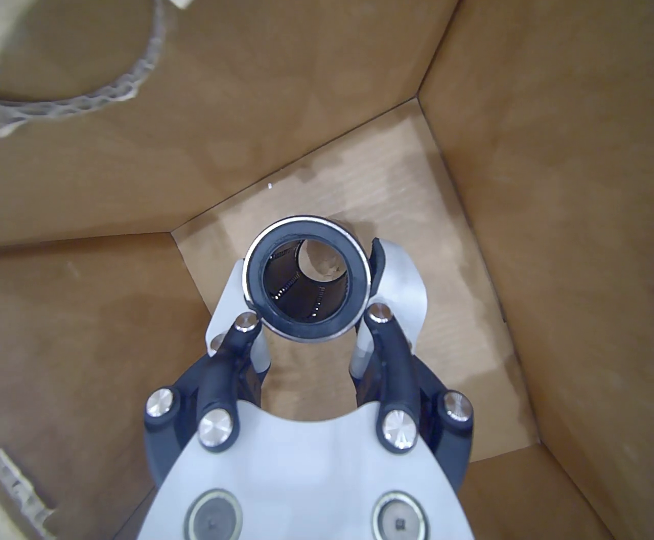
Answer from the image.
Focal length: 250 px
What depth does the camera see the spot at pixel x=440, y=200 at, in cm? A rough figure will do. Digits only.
16
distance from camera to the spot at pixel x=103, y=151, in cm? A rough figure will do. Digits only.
8
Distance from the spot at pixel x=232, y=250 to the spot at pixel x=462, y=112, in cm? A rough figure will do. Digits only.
18
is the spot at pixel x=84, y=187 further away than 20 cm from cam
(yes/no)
No
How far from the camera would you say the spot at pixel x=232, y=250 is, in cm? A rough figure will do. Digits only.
20
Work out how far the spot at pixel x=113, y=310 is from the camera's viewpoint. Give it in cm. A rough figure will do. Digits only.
14
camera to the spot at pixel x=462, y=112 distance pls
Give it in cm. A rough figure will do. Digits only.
12
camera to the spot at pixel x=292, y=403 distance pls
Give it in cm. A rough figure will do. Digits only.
21
